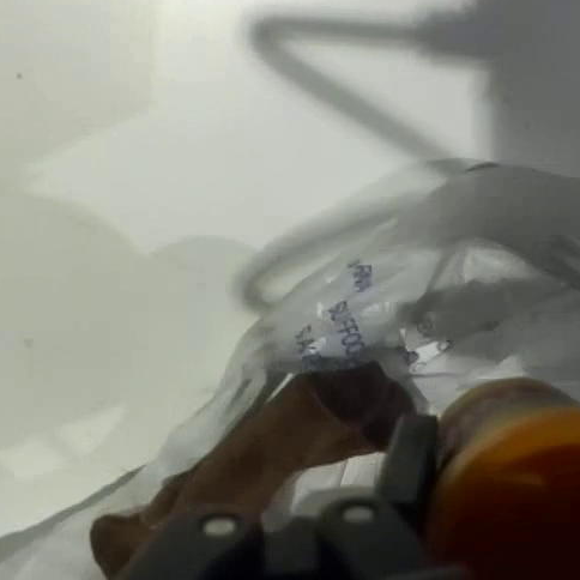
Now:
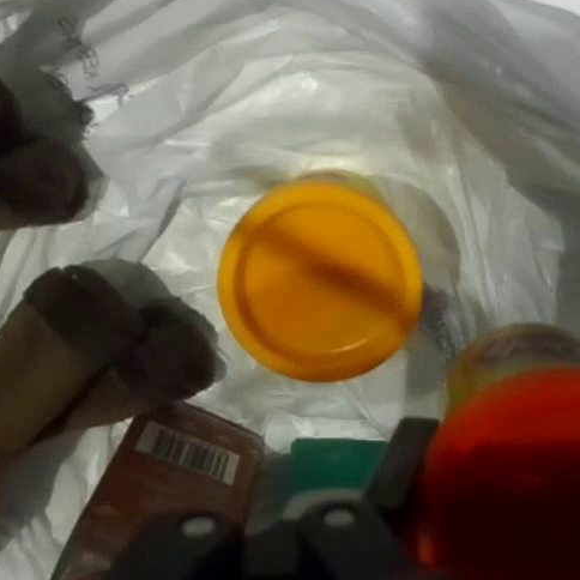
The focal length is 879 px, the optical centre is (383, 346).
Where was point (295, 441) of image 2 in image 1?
out of view
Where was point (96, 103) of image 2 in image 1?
[425, 352]
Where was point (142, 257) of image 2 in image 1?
hidden
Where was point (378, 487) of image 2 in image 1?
on the gripper
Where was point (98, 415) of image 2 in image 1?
out of view
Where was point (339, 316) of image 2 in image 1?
out of view
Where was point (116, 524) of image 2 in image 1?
out of view
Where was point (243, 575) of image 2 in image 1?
on the gripper
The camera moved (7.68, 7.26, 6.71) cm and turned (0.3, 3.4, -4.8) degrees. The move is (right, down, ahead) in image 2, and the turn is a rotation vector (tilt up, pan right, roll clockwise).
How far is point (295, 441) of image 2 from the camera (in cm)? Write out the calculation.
Same point in image 1: out of view, so can't triangulate
Depth ≈ 28.9 cm
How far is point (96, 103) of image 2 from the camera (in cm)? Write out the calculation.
Same point in image 1: (425, 352)
Lens distortion: small
Without the rotation = (425, 352) rotated by (-0.3, -3.4, 4.8) degrees = (372, 358)
Disparity in x = 372 - 96 = 276 px
Pixels from centre = 372 - 383 = -11 px
Depth = (focal length · move right - pixels from centre · move ahead) / disparity = (879 · 7.68 - (-11) · 6.71) / 276 = (6750.72 - (-73.81)) / 276 = 6824.53 / 276 = 24.7 cm
